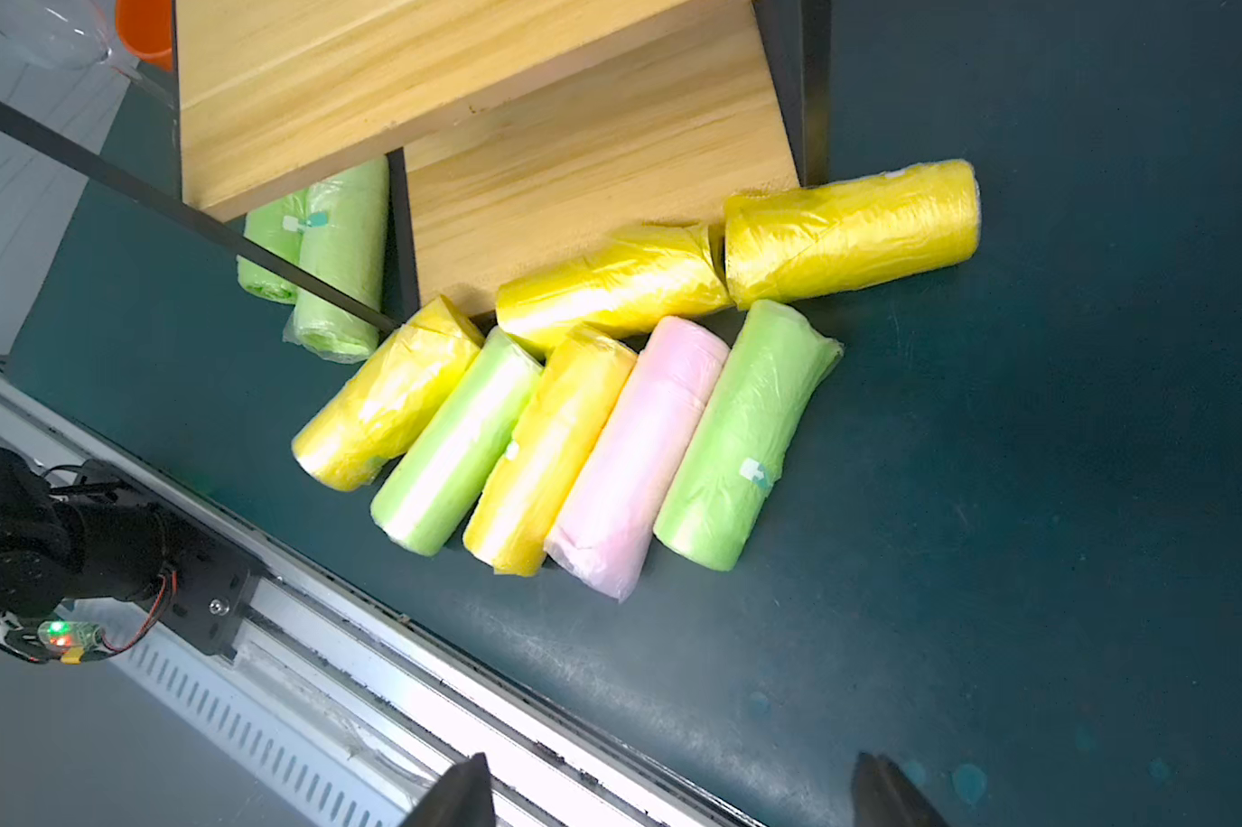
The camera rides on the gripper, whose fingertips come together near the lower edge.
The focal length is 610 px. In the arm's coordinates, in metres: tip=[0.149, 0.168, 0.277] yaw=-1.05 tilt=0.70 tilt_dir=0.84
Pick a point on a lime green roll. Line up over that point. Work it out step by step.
Lime green roll: pixel (782, 358)
Going straight down, the gripper lands at: (777, 645)
Error right in the picture ≈ 0.010 m
Error up in the picture ≈ 0.144 m
Picture right, in the arm's axes = (cos(yaw), sin(yaw)) = (cos(-1.05), sin(-1.05)) = (0.498, -0.867)
Picture up, in the arm's axes = (-sin(yaw), cos(yaw)) = (0.867, 0.498)
Move = error right × picture right + error up × picture up = 0.010 × (0.498, -0.867) + 0.144 × (0.867, 0.498) = (0.130, 0.063) m
Target = tip + move = (0.149, 0.168) + (0.130, 0.063) = (0.279, 0.231) m
Length of the move = √(0.130² + 0.063²) = 0.144 m
Lined up before moving (within 0.02 m)? 0.144 ≥ 0.02, so no
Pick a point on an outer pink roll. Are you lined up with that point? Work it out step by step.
Outer pink roll: pixel (602, 531)
Going straight down, the gripper lands at: (777, 645)
Error right in the picture ≈ -0.090 m
Error up in the picture ≈ 0.058 m
Picture right, in the arm's axes = (cos(yaw), sin(yaw)) = (cos(-1.05), sin(-1.05)) = (0.498, -0.867)
Picture up, in the arm's axes = (-sin(yaw), cos(yaw)) = (0.867, 0.498)
Move = error right × picture right + error up × picture up = -0.090 × (0.498, -0.867) + 0.058 × (0.867, 0.498) = (0.005, 0.107) m
Target = tip + move = (0.149, 0.168) + (0.005, 0.107) = (0.154, 0.275) m
Length of the move = √(0.005² + 0.107²) = 0.107 m
Lined up (within 0.02 m)? 0.107 ≥ 0.02, so no
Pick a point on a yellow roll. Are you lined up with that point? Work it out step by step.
Yellow roll: pixel (854, 234)
Going straight down, the gripper lands at: (777, 645)
Error right in the picture ≈ 0.051 m
Error up in the picture ≈ 0.206 m
Picture right, in the arm's axes = (cos(yaw), sin(yaw)) = (cos(-1.05), sin(-1.05)) = (0.498, -0.867)
Picture up, in the arm's axes = (-sin(yaw), cos(yaw)) = (0.867, 0.498)
Move = error right × picture right + error up × picture up = 0.051 × (0.498, -0.867) + 0.206 × (0.867, 0.498) = (0.204, 0.058) m
Target = tip + move = (0.149, 0.168) + (0.204, 0.058) = (0.353, 0.226) m
Length of the move = √(0.204² + 0.058²) = 0.212 m
Lined up (within 0.02 m)? 0.212 ≥ 0.02, so no
